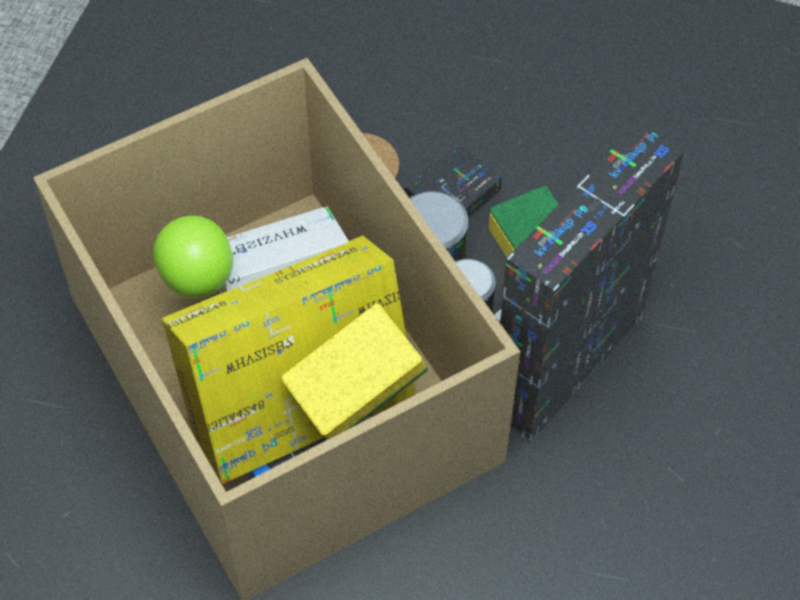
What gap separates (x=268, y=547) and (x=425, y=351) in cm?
30.3

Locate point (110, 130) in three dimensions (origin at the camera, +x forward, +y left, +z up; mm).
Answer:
(1823, 336, 197)

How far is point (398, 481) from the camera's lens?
1490mm

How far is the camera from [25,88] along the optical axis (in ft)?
9.002

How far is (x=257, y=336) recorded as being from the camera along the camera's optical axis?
144.3 cm

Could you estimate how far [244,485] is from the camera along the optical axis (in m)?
1.339

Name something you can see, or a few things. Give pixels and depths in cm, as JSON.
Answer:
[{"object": "sponge", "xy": [354, 373], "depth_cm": 144.2}]

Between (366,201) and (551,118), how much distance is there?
1.101ft

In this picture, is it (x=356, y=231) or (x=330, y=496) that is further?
(x=356, y=231)

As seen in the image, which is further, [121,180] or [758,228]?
[758,228]

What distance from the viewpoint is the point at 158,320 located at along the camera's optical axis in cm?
168.2

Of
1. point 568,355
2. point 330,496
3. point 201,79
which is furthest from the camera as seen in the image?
point 201,79

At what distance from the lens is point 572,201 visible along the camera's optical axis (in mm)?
1413

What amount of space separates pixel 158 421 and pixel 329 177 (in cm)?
35.4

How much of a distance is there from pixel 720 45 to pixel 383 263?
638 millimetres

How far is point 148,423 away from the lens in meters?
1.566

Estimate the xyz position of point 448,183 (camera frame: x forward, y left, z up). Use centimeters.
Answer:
(175.1, -5.4, 13.0)

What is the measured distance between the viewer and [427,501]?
61.74 inches
